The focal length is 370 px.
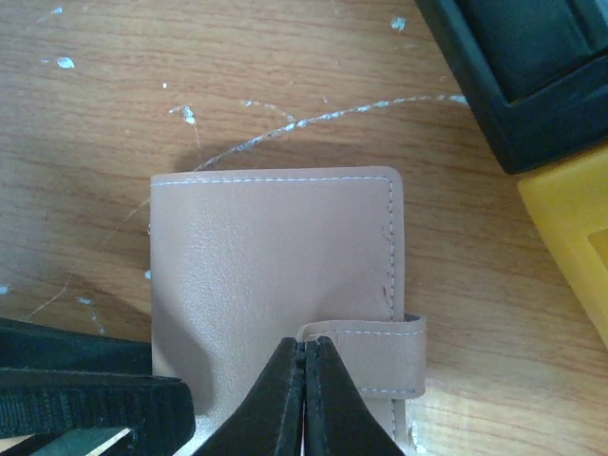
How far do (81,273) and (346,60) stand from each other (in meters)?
0.116

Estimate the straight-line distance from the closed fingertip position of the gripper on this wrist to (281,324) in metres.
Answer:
0.012

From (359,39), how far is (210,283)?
89mm

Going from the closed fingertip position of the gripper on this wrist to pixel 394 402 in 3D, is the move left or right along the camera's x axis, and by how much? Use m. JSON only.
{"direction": "right", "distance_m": 0.024}

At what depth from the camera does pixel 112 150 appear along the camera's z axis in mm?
128

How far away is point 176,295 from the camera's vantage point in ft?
0.356

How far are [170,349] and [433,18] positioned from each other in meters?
0.114

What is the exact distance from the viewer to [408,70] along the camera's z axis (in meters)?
0.116

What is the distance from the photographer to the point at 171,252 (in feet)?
0.357

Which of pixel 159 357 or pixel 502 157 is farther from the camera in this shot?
pixel 159 357

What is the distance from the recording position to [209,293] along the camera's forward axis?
4.19 inches

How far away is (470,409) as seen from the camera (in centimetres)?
11.7

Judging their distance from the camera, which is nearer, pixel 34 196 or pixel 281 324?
pixel 281 324

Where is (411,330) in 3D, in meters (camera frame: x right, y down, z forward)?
(0.029, 0.028, 0.100)

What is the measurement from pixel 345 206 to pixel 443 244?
3.7 centimetres

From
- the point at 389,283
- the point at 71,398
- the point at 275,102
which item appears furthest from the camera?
the point at 275,102

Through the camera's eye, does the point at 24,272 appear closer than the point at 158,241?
No

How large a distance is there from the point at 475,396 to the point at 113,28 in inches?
6.76

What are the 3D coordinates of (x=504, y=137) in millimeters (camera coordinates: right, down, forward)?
(46, -20, 84)

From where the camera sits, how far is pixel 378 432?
5.3cm

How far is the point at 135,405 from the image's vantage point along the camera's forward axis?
0.290 ft

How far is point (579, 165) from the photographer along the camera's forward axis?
0.075 meters

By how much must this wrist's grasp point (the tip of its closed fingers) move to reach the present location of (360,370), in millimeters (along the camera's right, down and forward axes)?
(14, 6, 4)

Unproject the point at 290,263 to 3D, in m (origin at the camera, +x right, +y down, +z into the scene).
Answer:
(-0.004, 0.010, 0.103)

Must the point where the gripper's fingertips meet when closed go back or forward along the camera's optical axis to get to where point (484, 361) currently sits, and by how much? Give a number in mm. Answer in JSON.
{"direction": "forward", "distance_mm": 21}

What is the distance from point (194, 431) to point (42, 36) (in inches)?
5.53

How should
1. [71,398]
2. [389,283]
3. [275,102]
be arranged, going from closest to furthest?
1. [71,398]
2. [389,283]
3. [275,102]
